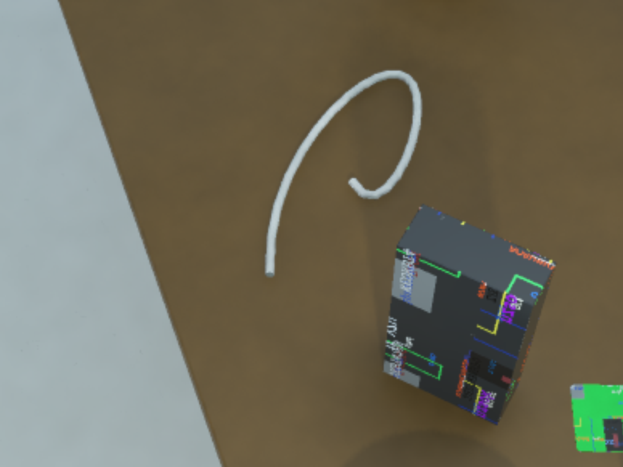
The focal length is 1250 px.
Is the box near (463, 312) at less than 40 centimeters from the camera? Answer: No
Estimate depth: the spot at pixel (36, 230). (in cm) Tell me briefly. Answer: Somewhere near 188.1 centimeters.
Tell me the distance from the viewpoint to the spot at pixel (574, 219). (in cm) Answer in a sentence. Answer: That's 100.9 centimeters.
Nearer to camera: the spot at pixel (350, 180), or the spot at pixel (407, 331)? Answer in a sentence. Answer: Pretty sure it's the spot at pixel (407, 331).
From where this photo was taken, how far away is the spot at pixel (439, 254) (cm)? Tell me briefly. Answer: 78.5 centimeters from the camera.
